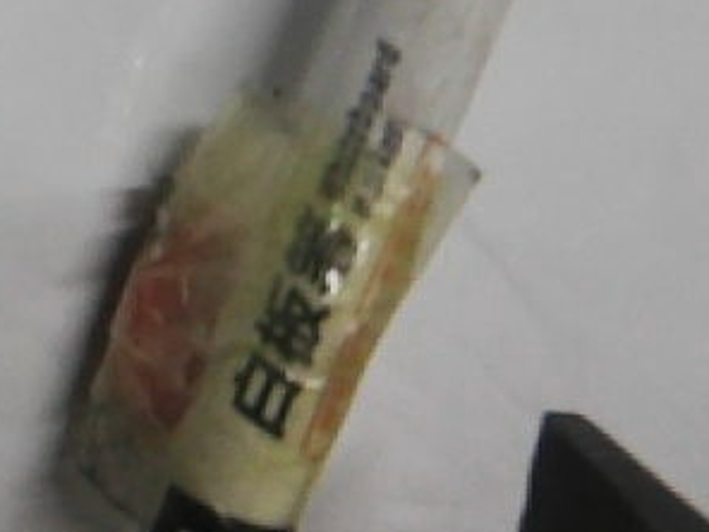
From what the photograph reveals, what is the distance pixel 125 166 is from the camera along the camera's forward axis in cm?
12.8

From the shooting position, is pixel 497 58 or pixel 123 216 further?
pixel 497 58

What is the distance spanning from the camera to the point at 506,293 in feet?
0.546

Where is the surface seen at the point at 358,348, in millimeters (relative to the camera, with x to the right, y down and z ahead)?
(0, 8, 118)

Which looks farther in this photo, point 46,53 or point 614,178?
point 614,178

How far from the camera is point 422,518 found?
0.563ft

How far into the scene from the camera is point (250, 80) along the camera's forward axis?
133 millimetres

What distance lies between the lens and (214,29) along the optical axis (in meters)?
0.128

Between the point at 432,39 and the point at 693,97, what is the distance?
7.4 centimetres

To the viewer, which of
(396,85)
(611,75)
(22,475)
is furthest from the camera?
(611,75)

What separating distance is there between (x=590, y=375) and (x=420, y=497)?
3.2 centimetres

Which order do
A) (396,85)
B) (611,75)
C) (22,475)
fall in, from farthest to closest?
(611,75) > (22,475) > (396,85)

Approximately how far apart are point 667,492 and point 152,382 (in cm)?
4.9

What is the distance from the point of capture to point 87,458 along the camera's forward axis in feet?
0.423

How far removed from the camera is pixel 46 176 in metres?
0.124

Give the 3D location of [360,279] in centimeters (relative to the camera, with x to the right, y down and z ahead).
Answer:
(0.1, 0.1, 11.4)

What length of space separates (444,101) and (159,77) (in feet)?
0.108

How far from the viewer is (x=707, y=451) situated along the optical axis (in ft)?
0.662

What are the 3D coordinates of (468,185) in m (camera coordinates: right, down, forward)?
(0.014, -0.010, 0.151)

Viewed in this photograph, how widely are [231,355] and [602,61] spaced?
0.075 meters

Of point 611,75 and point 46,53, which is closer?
point 46,53

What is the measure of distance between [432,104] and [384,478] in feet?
0.223

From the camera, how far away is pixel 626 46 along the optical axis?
0.163 m
